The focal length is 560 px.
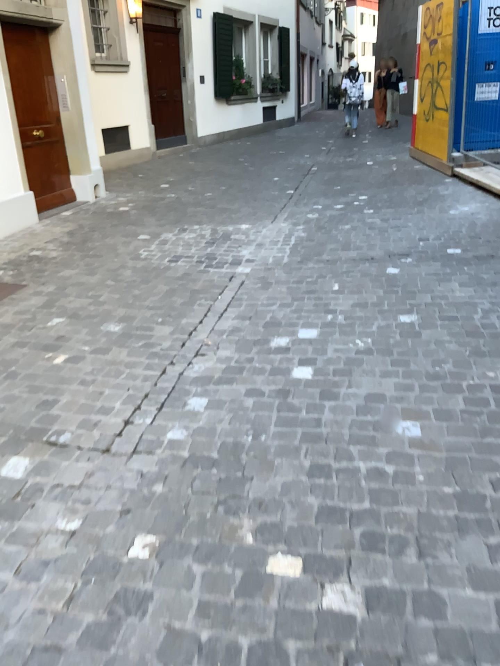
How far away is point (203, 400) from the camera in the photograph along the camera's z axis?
97.4 inches

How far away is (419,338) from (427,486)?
3.79 ft

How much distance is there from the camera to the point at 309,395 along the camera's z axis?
2.44 m

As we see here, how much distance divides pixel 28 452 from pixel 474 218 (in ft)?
13.9

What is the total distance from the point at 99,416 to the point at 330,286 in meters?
1.87

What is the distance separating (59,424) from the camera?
2344 mm

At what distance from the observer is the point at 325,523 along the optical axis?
1.72 m

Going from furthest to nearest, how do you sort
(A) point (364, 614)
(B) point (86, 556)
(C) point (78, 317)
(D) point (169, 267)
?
1. (D) point (169, 267)
2. (C) point (78, 317)
3. (B) point (86, 556)
4. (A) point (364, 614)

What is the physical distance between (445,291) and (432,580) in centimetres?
225

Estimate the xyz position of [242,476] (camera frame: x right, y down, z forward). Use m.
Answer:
(-0.02, 0.53, 1.97)

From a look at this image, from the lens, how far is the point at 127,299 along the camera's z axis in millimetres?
3666

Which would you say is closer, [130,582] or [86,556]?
[130,582]

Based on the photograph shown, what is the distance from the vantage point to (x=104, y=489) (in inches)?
77.0

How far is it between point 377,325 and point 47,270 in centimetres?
261

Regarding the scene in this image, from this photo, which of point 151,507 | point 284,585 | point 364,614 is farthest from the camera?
point 151,507

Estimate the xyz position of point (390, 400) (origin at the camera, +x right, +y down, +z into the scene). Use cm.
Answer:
(60, 32, 235)

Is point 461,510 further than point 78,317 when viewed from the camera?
No

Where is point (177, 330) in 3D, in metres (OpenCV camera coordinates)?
(-0.41, 0.03, 3.19)

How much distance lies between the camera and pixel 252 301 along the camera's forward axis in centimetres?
353

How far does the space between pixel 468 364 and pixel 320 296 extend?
116 centimetres

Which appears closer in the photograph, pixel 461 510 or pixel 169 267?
pixel 461 510

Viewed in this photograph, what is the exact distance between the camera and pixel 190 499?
6.15 feet

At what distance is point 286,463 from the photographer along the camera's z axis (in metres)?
2.02
